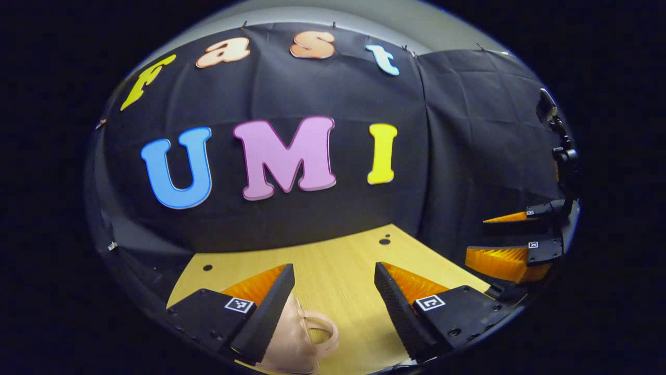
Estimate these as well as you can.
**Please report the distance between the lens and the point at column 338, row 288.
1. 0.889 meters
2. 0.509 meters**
2. 0.509 meters

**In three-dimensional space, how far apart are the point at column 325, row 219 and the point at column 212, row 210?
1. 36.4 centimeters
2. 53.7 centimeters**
2. 53.7 centimeters

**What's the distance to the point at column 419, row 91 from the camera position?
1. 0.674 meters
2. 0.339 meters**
1. 0.674 meters

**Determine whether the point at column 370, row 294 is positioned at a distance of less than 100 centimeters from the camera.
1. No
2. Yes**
2. Yes

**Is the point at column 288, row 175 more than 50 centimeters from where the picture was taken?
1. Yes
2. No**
1. Yes

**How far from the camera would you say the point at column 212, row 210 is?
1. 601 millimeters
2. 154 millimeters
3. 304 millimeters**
1. 601 millimeters

